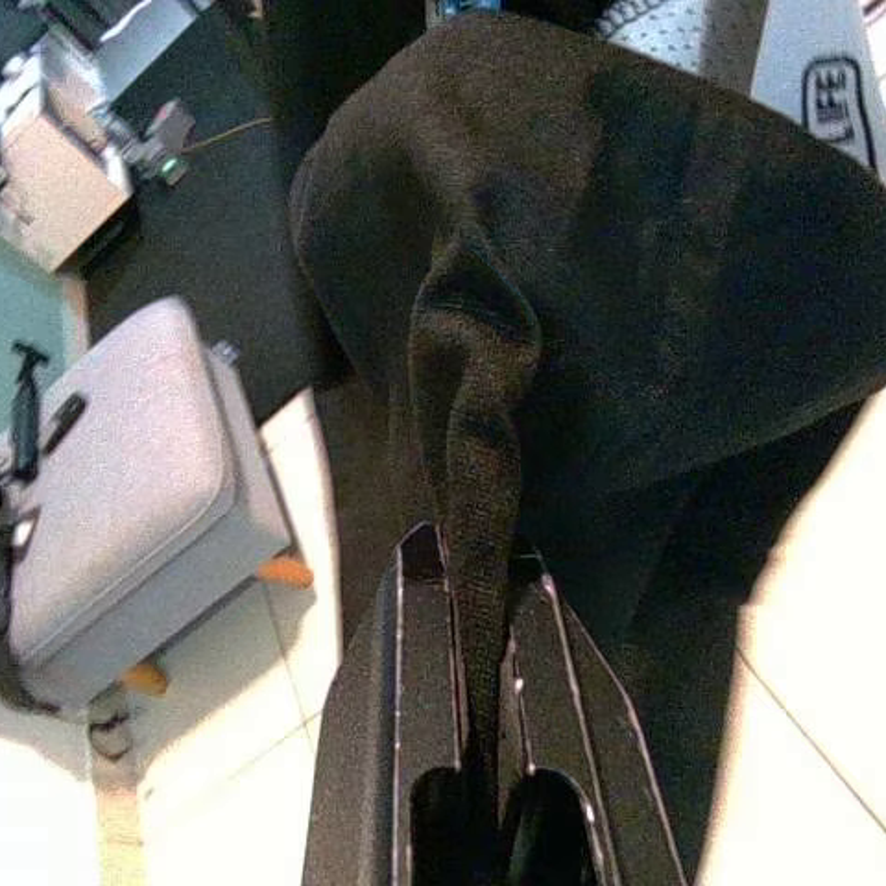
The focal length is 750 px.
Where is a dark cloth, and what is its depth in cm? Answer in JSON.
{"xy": [617, 296], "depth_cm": 10.3}
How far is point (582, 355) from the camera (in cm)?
10.1
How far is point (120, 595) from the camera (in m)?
0.977
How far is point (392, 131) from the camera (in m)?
0.115
